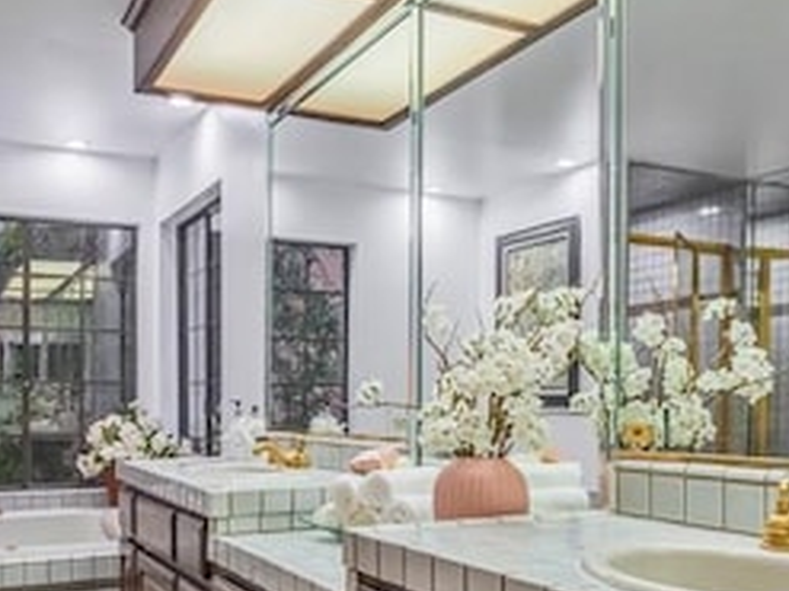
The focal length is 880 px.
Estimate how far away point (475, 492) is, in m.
1.724
